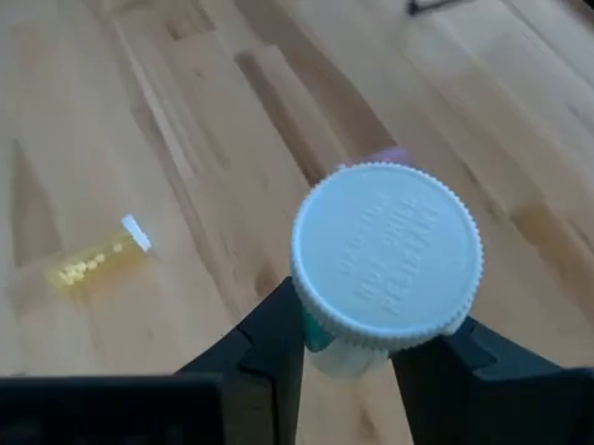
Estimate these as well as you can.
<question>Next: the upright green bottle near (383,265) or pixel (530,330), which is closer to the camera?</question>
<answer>upright green bottle near (383,265)</answer>
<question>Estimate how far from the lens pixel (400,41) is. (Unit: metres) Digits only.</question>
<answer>0.397</answer>
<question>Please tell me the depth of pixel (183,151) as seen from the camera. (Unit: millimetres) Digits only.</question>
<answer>324</answer>
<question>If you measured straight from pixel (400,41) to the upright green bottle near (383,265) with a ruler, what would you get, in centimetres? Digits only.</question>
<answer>39.7</answer>
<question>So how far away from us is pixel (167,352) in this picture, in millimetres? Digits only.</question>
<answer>255</answer>
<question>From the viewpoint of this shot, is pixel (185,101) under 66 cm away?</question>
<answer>Yes</answer>
